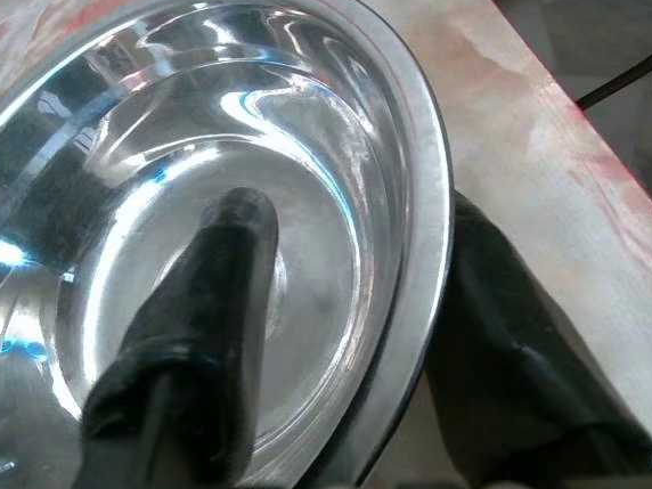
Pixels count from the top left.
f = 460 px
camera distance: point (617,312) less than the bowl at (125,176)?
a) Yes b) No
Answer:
a)
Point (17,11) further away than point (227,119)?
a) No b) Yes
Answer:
b)
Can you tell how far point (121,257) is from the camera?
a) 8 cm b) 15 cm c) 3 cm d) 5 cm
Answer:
b)
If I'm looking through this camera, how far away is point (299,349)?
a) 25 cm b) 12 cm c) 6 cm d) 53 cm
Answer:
b)
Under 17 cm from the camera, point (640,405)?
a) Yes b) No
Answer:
a)
